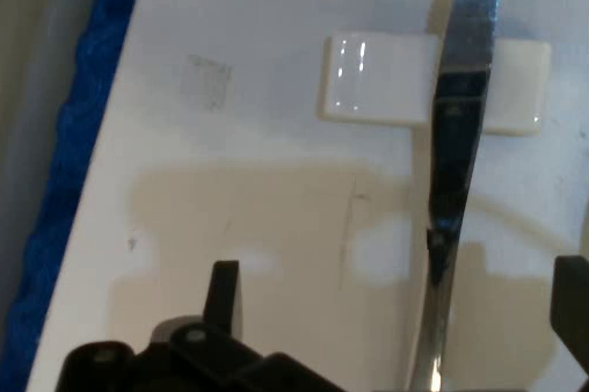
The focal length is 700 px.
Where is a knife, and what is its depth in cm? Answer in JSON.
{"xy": [463, 80], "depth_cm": 23.8}
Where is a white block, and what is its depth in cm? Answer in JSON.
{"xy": [380, 74], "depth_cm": 24.7}
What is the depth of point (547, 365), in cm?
24.7
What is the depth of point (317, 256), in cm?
26.4
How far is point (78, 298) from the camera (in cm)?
28.4
